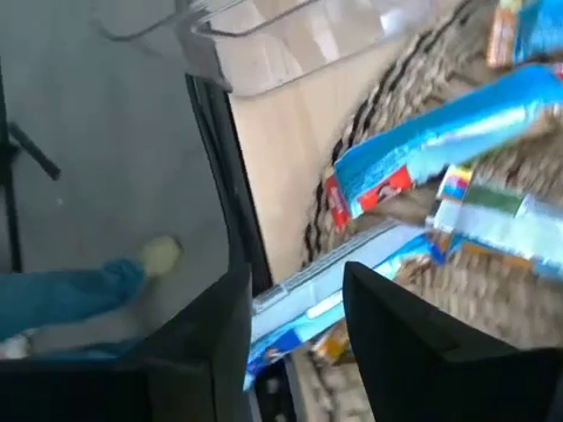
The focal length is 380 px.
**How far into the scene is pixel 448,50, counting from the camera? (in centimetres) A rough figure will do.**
21 cm

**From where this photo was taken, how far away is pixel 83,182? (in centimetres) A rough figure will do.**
146 cm

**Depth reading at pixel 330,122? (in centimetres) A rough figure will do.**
24 cm

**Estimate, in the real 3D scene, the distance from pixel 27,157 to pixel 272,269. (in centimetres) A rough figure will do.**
178 cm

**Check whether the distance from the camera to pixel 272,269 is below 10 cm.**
No

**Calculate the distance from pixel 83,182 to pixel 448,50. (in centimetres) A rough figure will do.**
152 cm

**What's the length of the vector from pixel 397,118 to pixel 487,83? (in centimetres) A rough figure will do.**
5 cm

